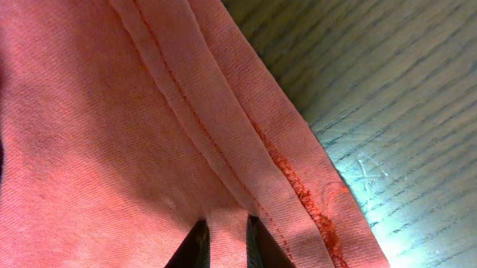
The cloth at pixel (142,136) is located 4.7 cm from the end effector's fingertips.
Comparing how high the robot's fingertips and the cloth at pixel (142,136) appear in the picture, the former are lower.
